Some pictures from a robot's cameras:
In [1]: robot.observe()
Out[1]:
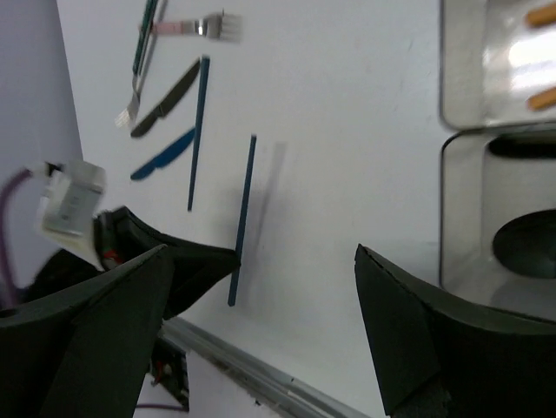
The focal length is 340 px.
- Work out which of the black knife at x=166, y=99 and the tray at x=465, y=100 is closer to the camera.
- The tray, I think.
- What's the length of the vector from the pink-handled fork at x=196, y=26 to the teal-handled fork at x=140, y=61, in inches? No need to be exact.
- Just about 5 in.
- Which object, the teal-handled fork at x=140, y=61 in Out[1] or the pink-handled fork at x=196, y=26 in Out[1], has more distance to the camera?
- The teal-handled fork is the farther one.
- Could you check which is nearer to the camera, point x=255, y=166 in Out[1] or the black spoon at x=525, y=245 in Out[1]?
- The black spoon at x=525, y=245 in Out[1], it seems.
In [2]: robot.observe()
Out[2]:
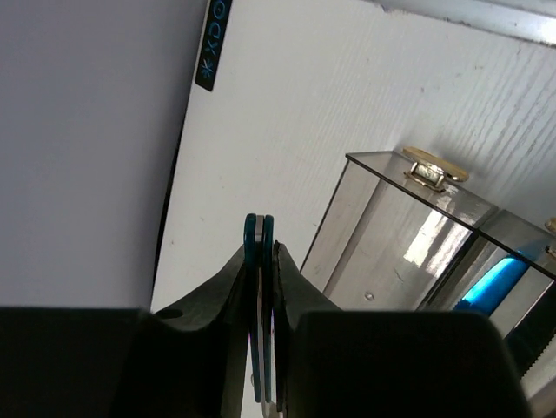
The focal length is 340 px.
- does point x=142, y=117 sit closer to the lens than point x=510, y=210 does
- no
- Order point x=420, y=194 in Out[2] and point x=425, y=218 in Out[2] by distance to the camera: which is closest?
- It looks like point x=420, y=194 in Out[2] is nearer.
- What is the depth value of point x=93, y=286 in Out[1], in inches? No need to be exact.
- 4 in.
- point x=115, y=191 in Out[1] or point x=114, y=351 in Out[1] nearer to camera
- Point x=114, y=351 in Out[1] is the nearer one.
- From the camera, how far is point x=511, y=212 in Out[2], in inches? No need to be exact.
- Roughly 8 in.
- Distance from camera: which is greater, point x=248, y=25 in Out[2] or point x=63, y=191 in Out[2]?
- Point x=63, y=191 in Out[2], by depth.
